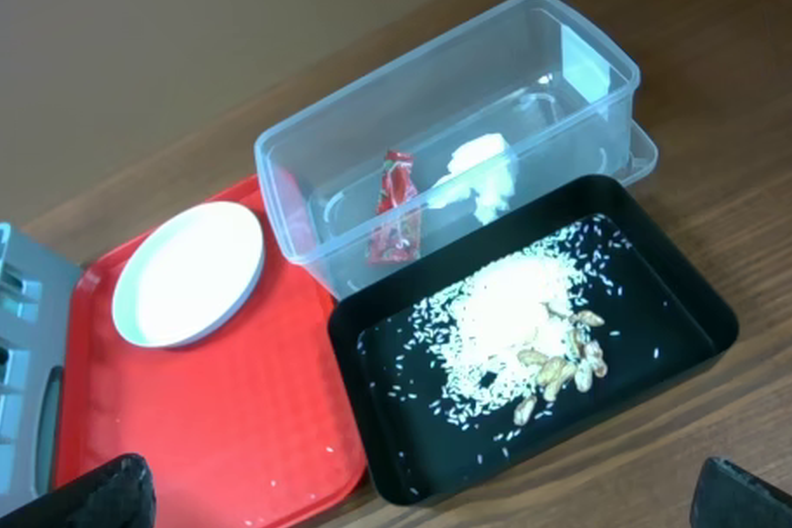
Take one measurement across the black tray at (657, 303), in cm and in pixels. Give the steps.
Real span ≈ 27.0 cm
Opposite edges: (356, 417), (681, 254)
Span in pixels = √((681 − 356)² + (417 − 254)²) = 364 px
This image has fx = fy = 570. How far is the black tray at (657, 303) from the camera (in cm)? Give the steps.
Depth = focal length × real span / span in pixels = 570 × 27.0 / 364 = 42.3 cm
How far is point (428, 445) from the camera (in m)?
0.425
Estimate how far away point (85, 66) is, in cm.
69.3
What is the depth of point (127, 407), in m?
0.545
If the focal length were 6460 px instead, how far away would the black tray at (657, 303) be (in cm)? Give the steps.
Depth = focal length × real span / span in pixels = 6460 × 27.0 / 364 = 479.2 cm
